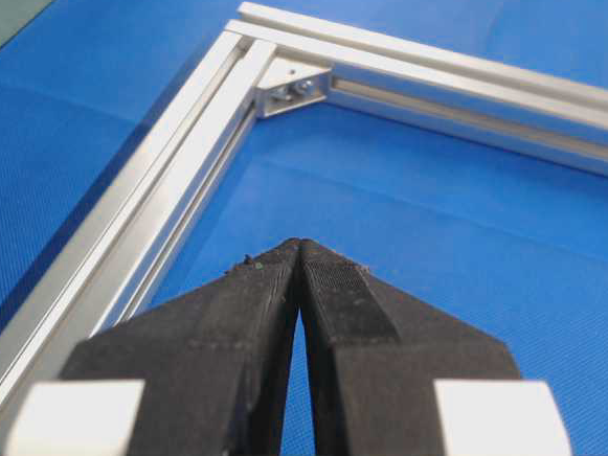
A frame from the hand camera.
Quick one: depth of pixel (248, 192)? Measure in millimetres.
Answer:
295
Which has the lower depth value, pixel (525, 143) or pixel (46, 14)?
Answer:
pixel (525, 143)
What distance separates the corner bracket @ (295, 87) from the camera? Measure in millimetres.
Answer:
319
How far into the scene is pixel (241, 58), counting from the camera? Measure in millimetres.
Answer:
327
